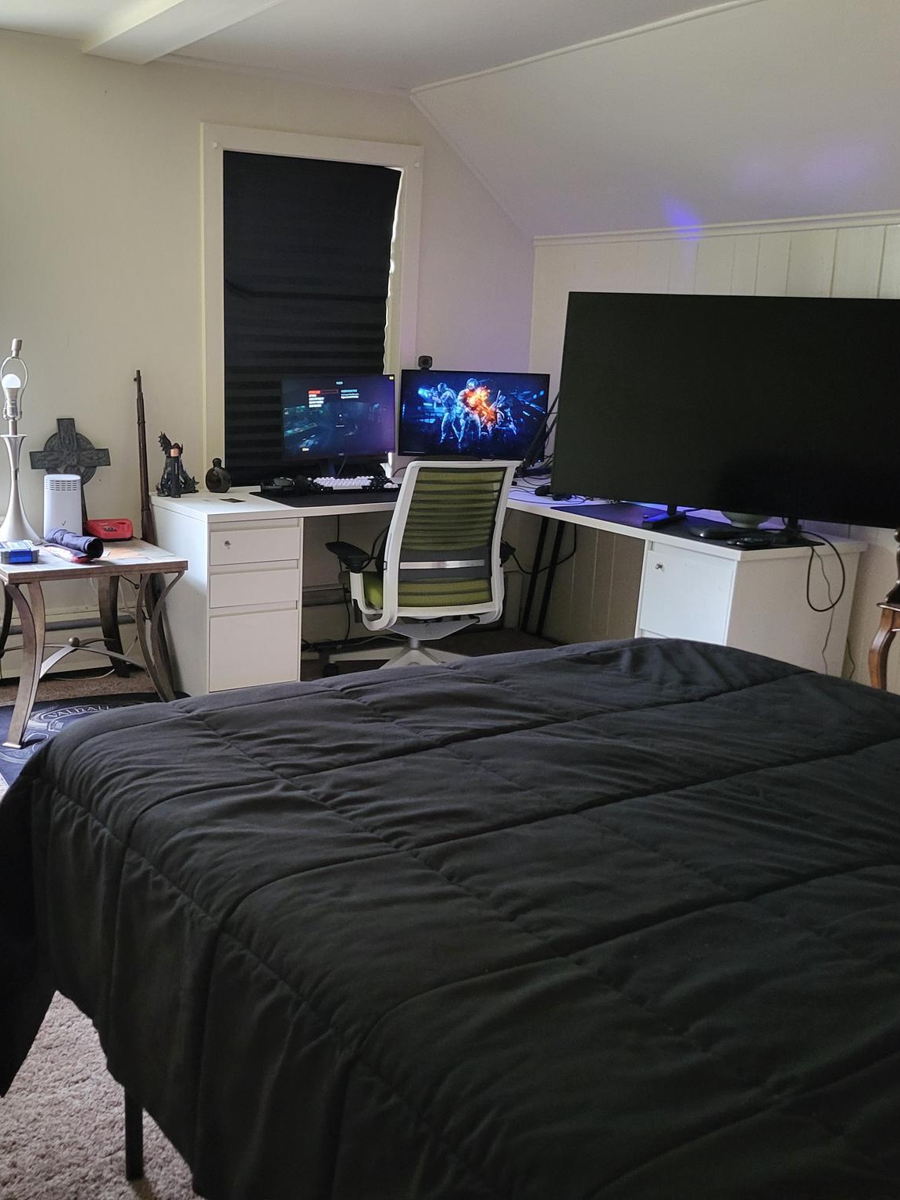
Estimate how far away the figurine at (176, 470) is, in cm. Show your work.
Edges: (165, 434), (163, 497)
Physical size ≈ 27.2 cm
Size in pixels = sqrt((165 - 163)^2 + (497 - 434)^2) = 63 px
Focal length ≈ 1200 px
Depth = focal length * physical size / size in pixels = 1200 * 27.2 / 63 = 518.1 cm
